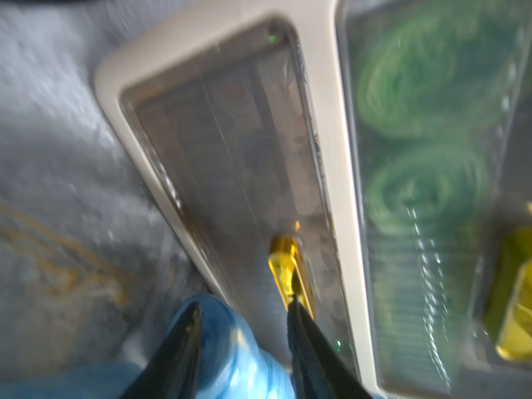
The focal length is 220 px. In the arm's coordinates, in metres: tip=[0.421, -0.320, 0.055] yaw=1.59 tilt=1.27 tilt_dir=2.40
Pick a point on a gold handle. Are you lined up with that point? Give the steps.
Gold handle: at (299, 281)
Where the gripper would land if it went straight down: (170, 308)
Gap right in the image ≈ 0.008 m
Gap up in the image ≈ 0.013 m
Image right, in the arm's axes = (cos(yaw), sin(yaw)) = (cos(1.59), sin(1.59)) = (-0.019, 1.000)
Image up, in the arm's axes = (-sin(yaw), cos(yaw)) = (-1.000, -0.019)
Move = gap right × image right + gap up × image up = 0.008 × (-0.019, 1.000) + 0.013 × (-1.000, -0.019) = (-0.013, 0.008) m
New position = tip + move = (0.421, -0.320) + (-0.013, 0.008) = (0.408, -0.312) m
Length of the move = √((-0.013)² + 0.008²) = 0.015 m
Lined up (within 0.02 m)? 0.015 < 0.02, so yes
